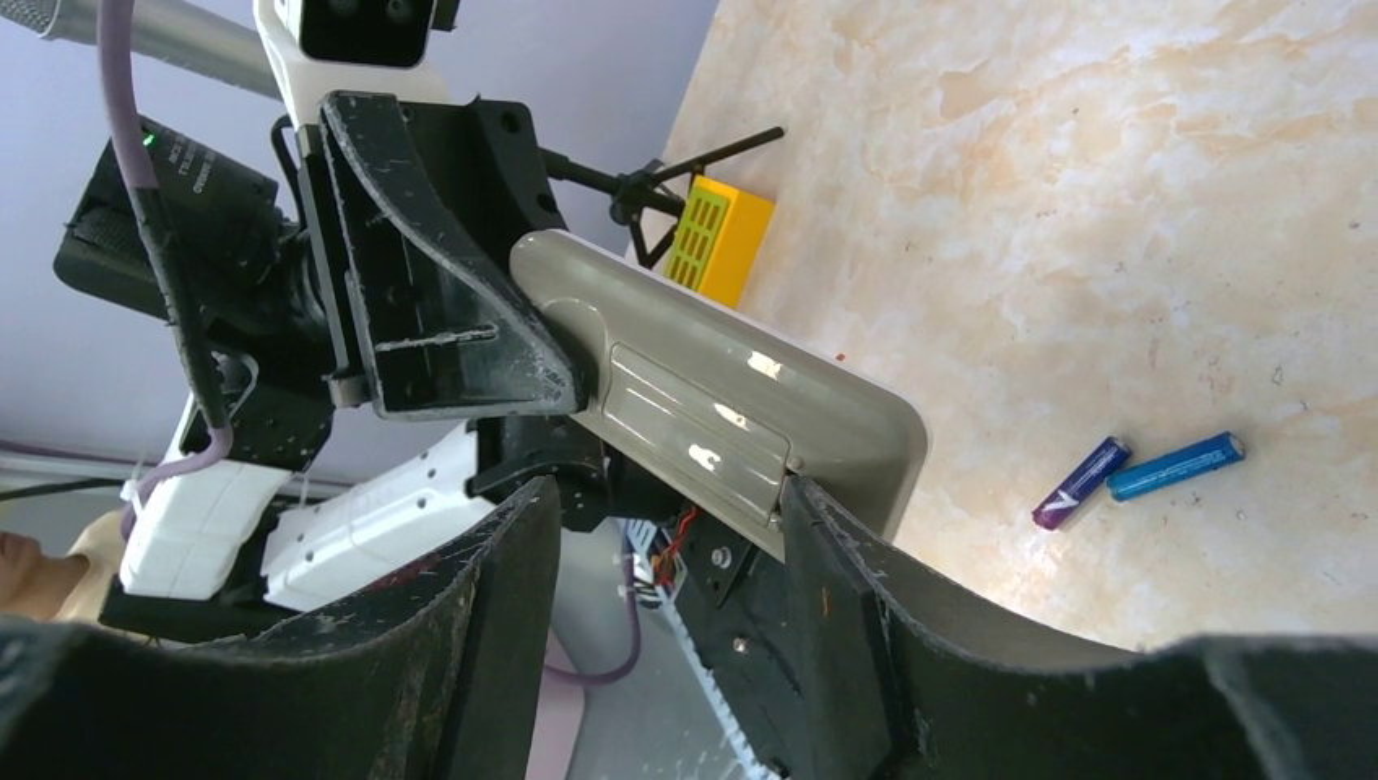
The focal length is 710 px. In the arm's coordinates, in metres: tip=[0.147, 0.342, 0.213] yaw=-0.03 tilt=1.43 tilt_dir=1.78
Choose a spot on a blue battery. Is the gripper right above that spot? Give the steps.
Blue battery: at (1213, 454)
Spot straight below the gripper: (1152, 576)
Error right in the picture ~ 0.033 m
Error up in the picture ~ 0.033 m
Picture right, in the arm's axes = (cos(yaw), sin(yaw)) = (cos(-0.03), sin(-0.03)) = (1.000, -0.030)
Picture up, in the arm's axes = (-sin(yaw), cos(yaw)) = (0.030, 1.000)
Move = error right * picture right + error up * picture up = 0.033 * (1.000, -0.030) + 0.033 * (0.030, 1.000) = (0.034, 0.032) m
Goal = tip + move = (0.147, 0.342) + (0.034, 0.032) = (0.181, 0.374) m
Length of the move = sqrt(0.034**2 + 0.032**2) = 0.047 m
Lined up (within 0.02 m)? 0.047 >= 0.02, so no
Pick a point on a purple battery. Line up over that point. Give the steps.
Purple battery: at (1112, 454)
Spot straight below the gripper: (1152, 576)
Error right in the picture ~ 0.002 m
Error up in the picture ~ 0.043 m
Picture right, in the arm's axes = (cos(yaw), sin(yaw)) = (cos(-0.03), sin(-0.03)) = (1.000, -0.030)
Picture up, in the arm's axes = (-sin(yaw), cos(yaw)) = (0.030, 1.000)
Move = error right * picture right + error up * picture up = 0.002 * (1.000, -0.030) + 0.043 * (0.030, 1.000) = (0.003, 0.043) m
Goal = tip + move = (0.147, 0.342) + (0.003, 0.043) = (0.150, 0.385) m
Length of the move = sqrt(0.003**2 + 0.043**2) = 0.043 m
Lined up to begin with (within 0.02 m)? 0.043 >= 0.02, so no
